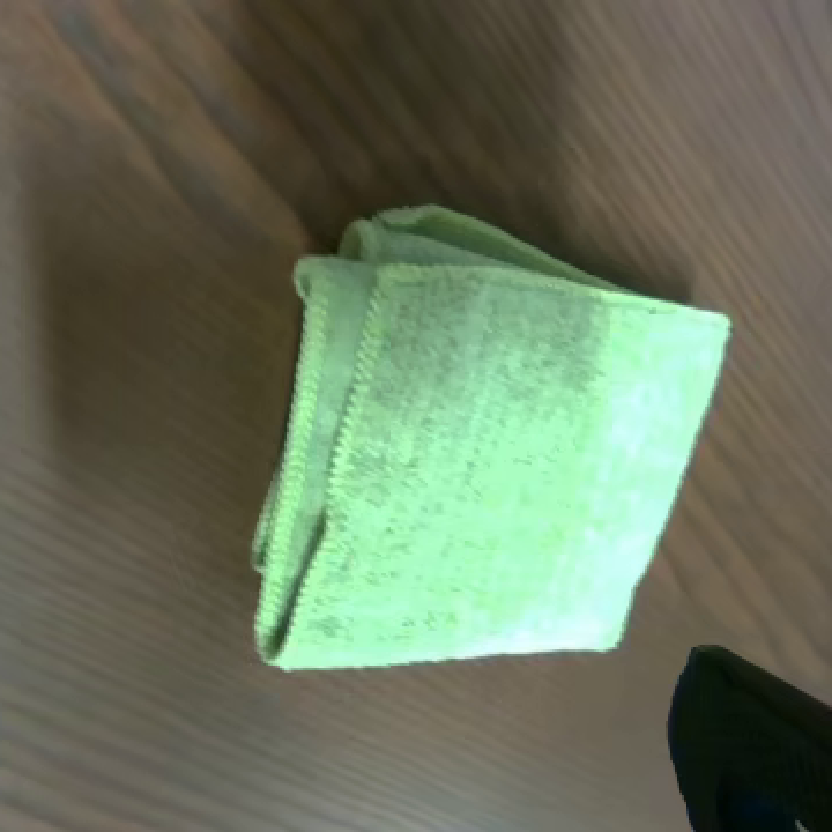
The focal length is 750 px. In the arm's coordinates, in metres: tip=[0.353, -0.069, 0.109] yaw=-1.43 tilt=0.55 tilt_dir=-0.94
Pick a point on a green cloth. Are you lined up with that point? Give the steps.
Green cloth: at (504, 382)
Going straight down, the gripper lands at: (101, 460)
Gap right in the image ≈ 0.101 m
Gap up in the image ≈ 0.020 m
Image right, in the arm's axes = (cos(yaw), sin(yaw)) = (cos(-1.43), sin(-1.43)) = (0.140, -0.990)
Image up, in the arm's axes = (-sin(yaw), cos(yaw)) = (0.990, 0.140)
Move = gap right × image right + gap up × image up = 0.101 × (0.140, -0.990) + 0.020 × (0.990, 0.140) = (0.034, -0.097) m
Target = tip + move = (0.353, -0.069) + (0.034, -0.097) = (0.387, -0.166) m
Length of the move = √(0.034² + (-0.097)²) = 0.103 m
Lined up (within 0.02 m)? 0.103 ≥ 0.02, so no
